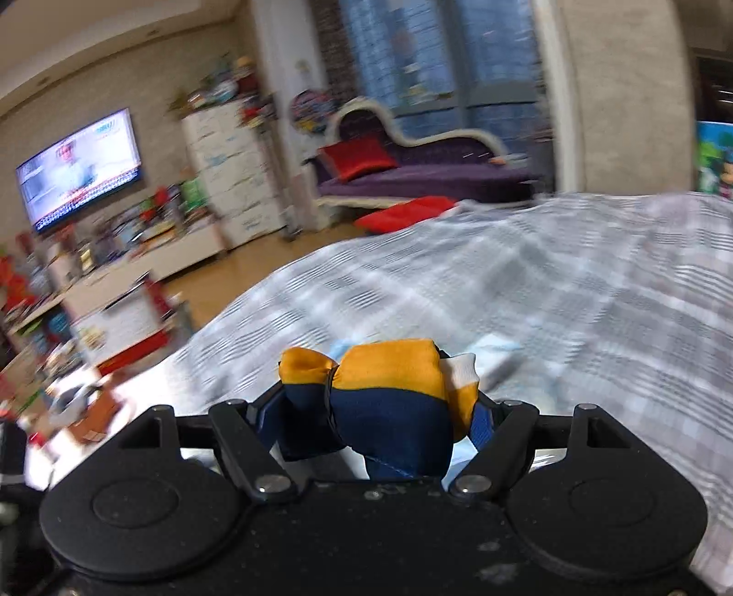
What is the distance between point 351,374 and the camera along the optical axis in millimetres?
115

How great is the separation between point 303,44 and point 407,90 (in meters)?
0.922

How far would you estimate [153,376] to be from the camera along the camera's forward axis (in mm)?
710

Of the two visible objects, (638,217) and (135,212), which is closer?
(638,217)

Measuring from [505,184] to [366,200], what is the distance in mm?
857

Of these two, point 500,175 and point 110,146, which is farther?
point 110,146

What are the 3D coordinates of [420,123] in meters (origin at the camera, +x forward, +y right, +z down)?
(2.086, 0.302, -1.219)

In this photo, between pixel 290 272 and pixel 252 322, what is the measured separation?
6.19 inches

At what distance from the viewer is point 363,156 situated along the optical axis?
2.069m

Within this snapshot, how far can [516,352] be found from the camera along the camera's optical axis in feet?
1.200

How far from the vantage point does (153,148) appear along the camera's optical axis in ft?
7.362

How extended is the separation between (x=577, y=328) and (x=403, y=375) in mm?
384

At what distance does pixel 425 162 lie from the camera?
203.2 cm

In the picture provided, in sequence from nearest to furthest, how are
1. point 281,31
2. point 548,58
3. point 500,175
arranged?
point 548,58 → point 500,175 → point 281,31

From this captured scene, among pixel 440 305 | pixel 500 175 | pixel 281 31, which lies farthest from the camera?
pixel 281 31

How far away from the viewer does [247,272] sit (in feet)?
6.924

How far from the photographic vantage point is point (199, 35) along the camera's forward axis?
2.018 m

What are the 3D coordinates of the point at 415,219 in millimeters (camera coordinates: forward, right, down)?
(1196, 140, -298)

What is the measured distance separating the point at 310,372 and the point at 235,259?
2.504 meters

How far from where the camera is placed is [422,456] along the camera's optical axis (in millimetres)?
105

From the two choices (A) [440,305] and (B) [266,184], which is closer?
(A) [440,305]

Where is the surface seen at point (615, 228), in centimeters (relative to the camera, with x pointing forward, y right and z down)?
(51.5, 44.7, -14.1)

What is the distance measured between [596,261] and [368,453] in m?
0.546
